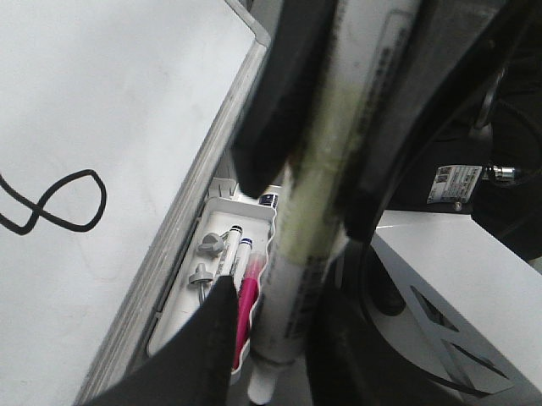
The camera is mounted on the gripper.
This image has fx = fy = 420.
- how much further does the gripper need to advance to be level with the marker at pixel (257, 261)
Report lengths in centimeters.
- About 29.8 cm.
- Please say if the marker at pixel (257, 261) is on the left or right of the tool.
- Left.
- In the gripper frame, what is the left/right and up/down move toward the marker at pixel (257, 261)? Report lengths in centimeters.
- Left 1.1 cm and down 16.4 cm.
